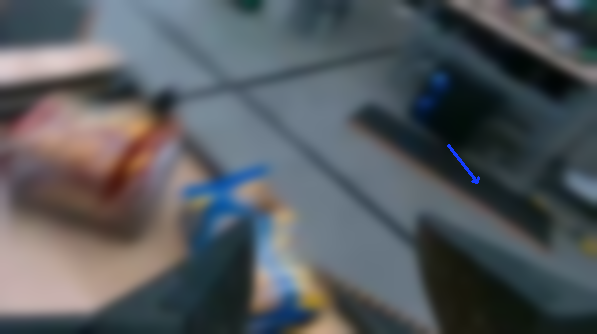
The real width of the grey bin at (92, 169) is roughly 0.195 m.
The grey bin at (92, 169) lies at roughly 0.459 m from the camera.
